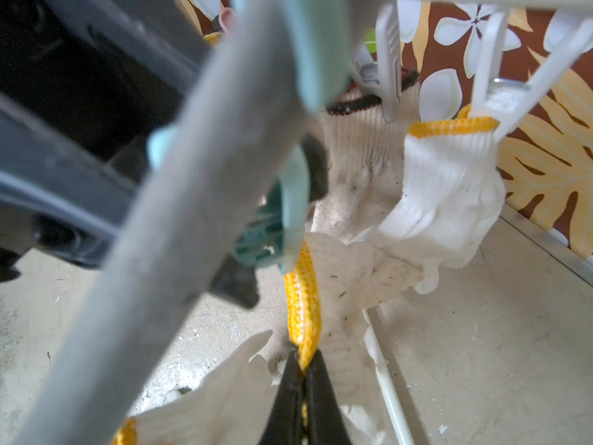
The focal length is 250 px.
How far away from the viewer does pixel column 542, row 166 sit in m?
0.286

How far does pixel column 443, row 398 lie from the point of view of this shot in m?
0.252

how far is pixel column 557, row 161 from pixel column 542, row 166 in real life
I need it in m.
0.015

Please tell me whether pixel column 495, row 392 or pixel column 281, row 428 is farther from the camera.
pixel column 495, row 392

